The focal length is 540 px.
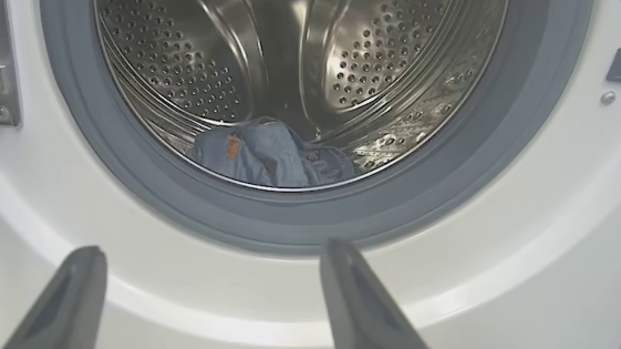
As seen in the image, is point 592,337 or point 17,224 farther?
point 592,337

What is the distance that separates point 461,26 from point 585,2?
37.9 cm

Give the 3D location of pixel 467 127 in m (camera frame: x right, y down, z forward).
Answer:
(0.111, -0.032, 0.411)

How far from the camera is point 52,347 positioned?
7.9 cm

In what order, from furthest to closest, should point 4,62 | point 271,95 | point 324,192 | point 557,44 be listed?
point 271,95, point 324,192, point 557,44, point 4,62

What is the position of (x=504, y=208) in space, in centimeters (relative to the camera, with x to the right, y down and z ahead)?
(14.1, 2.7, 42.5)

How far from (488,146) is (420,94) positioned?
35.7cm

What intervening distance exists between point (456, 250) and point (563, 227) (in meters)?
0.08

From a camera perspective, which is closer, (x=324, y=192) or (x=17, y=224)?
(x=17, y=224)

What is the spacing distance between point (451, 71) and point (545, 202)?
12.73 inches

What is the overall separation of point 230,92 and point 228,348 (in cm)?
38.5

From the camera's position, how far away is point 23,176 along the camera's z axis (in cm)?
35.4

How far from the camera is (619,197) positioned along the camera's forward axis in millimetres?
410

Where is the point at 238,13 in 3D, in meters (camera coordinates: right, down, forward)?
(-0.089, -0.196, 0.671)

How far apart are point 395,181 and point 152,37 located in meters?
0.40

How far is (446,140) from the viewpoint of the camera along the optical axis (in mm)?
421

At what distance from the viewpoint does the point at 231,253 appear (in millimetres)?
412

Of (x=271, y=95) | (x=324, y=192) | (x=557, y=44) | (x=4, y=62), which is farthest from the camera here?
(x=271, y=95)

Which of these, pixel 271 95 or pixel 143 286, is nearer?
pixel 143 286

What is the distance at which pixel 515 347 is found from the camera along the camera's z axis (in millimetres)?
470

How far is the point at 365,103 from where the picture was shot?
760 millimetres

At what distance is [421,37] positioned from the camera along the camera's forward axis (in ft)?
2.41

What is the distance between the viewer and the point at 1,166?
34.8cm
